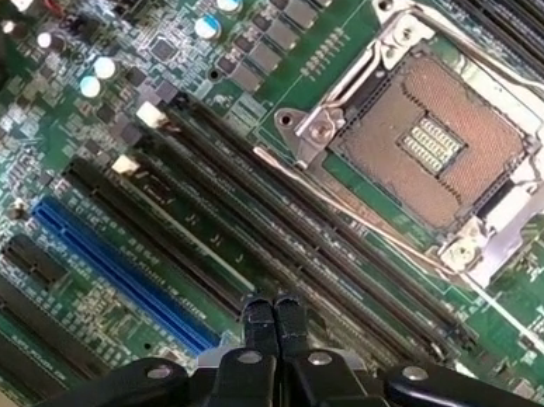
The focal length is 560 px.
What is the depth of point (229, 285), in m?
0.21
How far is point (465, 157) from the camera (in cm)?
20.4
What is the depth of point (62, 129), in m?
0.22
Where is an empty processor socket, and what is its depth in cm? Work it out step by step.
Pixel: (436, 146)
Edges: (372, 91), (491, 196)
Span in the image = √((491 − 372)² + (196 − 91)²) = 159 px
True span ≈ 5.9 cm
Distance from the camera = focal length × true span / span in the image = 560 × 5.9 / 159 = 20.8 cm
